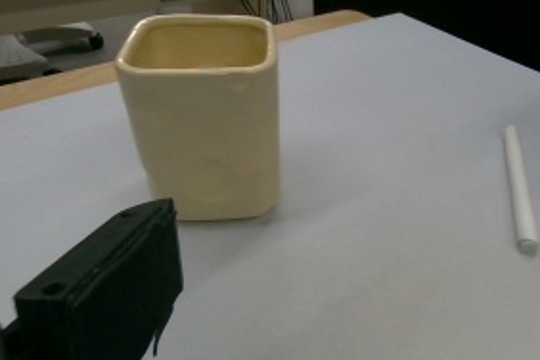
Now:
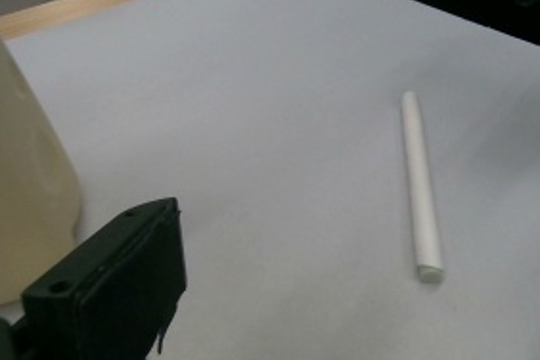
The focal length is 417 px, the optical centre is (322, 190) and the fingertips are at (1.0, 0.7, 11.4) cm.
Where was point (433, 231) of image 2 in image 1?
[531, 217]
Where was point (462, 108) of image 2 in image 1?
out of view
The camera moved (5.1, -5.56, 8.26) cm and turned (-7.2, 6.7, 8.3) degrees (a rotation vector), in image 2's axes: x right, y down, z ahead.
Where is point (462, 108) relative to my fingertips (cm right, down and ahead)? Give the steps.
Match in image 1: out of view, so can't triangulate
Depth by eye ≈ 30.2 cm
Right of the camera = (x − centre x) × depth ÷ focal length = (462 − 322) × 30.2 ÷ 417 = 10.1 cm
Down from the camera = (y − centre y) × depth ÷ focal length = (108 − 190) × 30.2 ÷ 417 = -5.9 cm
Offset = (right, down, depth) − fingertips = (10.1, -5.9, 30.2) − (1.0, 0.7, 11.4) = (9.1, -6.6, 18.8) cm
Between the fingers? no
